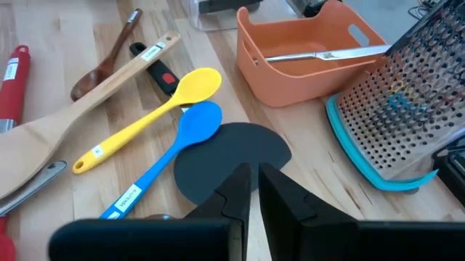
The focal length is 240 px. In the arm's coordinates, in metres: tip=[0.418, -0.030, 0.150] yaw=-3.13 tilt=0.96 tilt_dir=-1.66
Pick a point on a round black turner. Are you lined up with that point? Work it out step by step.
Round black turner: pixel (229, 159)
Spot straight below the gripper: (218, 236)
Error right in the picture ~ 0.006 m
Error up in the picture ~ 0.074 m
Picture right, in the arm's axes = (cos(yaw), sin(yaw)) = (cos(-3.13), sin(-3.13)) = (-1.000, -0.012)
Picture up, in the arm's axes = (-sin(yaw), cos(yaw)) = (0.012, -1.000)
Move = error right * picture right + error up * picture up = 0.006 * (-1.000, -0.012) + 0.074 * (0.012, -1.000) = (-0.005, -0.074) m
Target = tip + move = (0.418, -0.030) + (-0.005, -0.074) = (0.413, -0.104) m
Distance to move = sqrt((-0.005)**2 + (-0.074)**2) = 0.074 m
Lined up (within 0.02 m)? 0.074 >= 0.02, so no
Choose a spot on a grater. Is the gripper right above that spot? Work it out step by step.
Grater: pixel (403, 109)
Spot straight below the gripper: (218, 236)
Error right in the picture ~ 0.178 m
Error up in the picture ~ 0.111 m
Picture right, in the arm's axes = (cos(yaw), sin(yaw)) = (cos(-3.13), sin(-3.13)) = (-1.000, -0.012)
Picture up, in the arm's axes = (-sin(yaw), cos(yaw)) = (0.012, -1.000)
Move = error right * picture right + error up * picture up = 0.178 * (-1.000, -0.012) + 0.111 * (0.012, -1.000) = (-0.177, -0.113) m
Target = tip + move = (0.418, -0.030) + (-0.177, -0.113) = (0.241, -0.143) m
Distance to move = sqrt((-0.177)**2 + (-0.113)**2) = 0.210 m
Lined up (within 0.02 m)? 0.210 >= 0.02, so no
